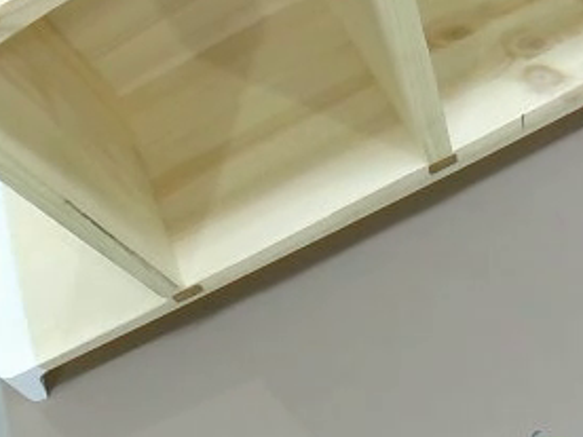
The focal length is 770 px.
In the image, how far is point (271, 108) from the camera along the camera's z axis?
540mm

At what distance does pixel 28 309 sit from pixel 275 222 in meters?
0.20

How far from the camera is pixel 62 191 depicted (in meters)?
0.37

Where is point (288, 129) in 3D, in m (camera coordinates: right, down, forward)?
(-0.002, -0.061, 0.528)

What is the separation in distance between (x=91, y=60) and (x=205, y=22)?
0.290 ft

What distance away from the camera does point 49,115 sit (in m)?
0.39

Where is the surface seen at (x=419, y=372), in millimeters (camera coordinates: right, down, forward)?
(87, 102, 503)

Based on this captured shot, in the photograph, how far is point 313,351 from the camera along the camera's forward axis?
1.740ft

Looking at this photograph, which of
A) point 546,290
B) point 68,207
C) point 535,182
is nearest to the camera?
point 68,207

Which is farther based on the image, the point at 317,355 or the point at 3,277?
the point at 3,277

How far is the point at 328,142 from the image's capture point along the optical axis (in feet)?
1.69

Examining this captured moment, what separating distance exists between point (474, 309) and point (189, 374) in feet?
0.69

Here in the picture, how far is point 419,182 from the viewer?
1.634ft

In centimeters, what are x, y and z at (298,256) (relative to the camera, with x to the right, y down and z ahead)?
(0.6, 2.8, 56.2)

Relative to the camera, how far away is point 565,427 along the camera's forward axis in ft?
1.51

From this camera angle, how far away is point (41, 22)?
470 millimetres

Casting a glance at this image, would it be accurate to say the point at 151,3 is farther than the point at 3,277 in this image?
No

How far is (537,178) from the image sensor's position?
0.53 metres

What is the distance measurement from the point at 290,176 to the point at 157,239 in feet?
0.32

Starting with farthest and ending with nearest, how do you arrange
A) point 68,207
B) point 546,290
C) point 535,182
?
point 535,182, point 546,290, point 68,207

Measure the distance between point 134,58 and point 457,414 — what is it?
34.1 cm

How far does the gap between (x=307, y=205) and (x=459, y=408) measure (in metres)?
0.17

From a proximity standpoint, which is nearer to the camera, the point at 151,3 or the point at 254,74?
the point at 151,3
